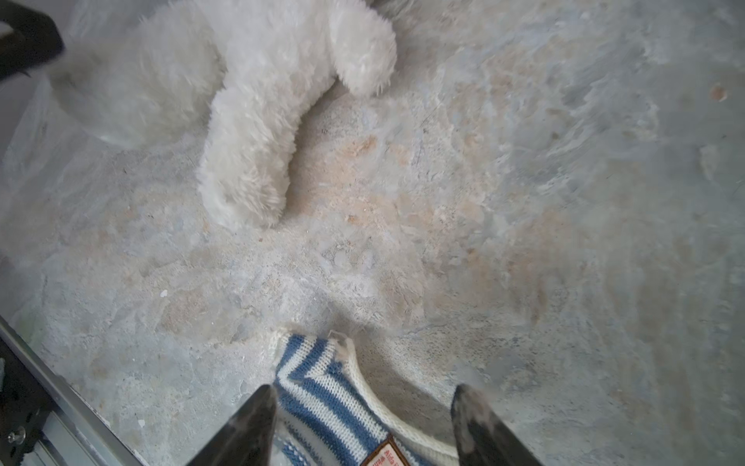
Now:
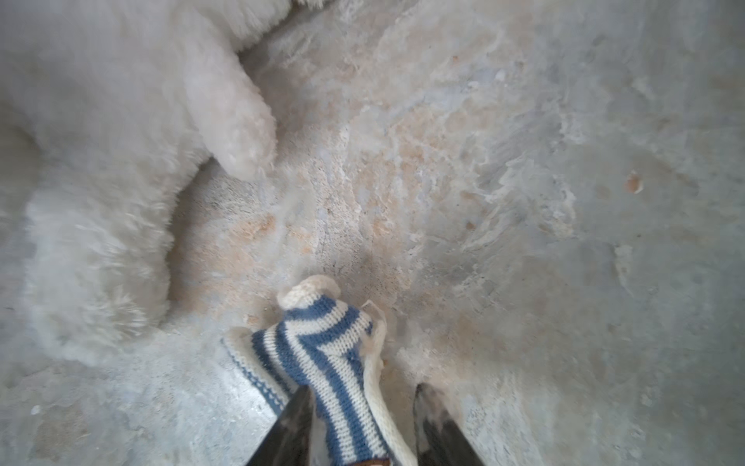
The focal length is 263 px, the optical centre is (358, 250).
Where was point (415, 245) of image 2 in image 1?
[502, 154]
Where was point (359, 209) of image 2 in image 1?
[452, 127]
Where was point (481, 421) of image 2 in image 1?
[564, 299]
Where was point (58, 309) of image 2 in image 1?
[224, 176]
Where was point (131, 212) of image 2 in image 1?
[279, 113]
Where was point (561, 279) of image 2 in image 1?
[644, 177]
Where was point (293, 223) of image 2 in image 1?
[392, 142]
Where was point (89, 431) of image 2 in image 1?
[204, 311]
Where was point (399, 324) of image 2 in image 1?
[486, 219]
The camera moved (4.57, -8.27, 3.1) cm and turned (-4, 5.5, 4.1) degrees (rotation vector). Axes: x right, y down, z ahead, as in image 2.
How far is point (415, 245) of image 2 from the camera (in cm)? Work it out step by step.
In image 1: (502, 154)
Lens distortion: small
With the camera's turn undone = (502, 154) rotated by (4, -5.5, -4.1) degrees = (467, 128)
Shift in y = 128 - 245 = -117 px
Pixels from centre = 128 - 250 = -122 px
Depth = (focal length * move down - pixels from centre * move ahead) / shift = (263 * (-8.27) - (-122) * 3.1) / (-117) = (-2175.01 - (-378.2)) / (-117) = -1796.81 / (-117) = 15.4 cm
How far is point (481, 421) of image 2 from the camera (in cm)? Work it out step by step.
In image 1: (564, 299)
Lens distortion: small, but non-square pixels can throw off triangulation
Depth: about 14.8 cm
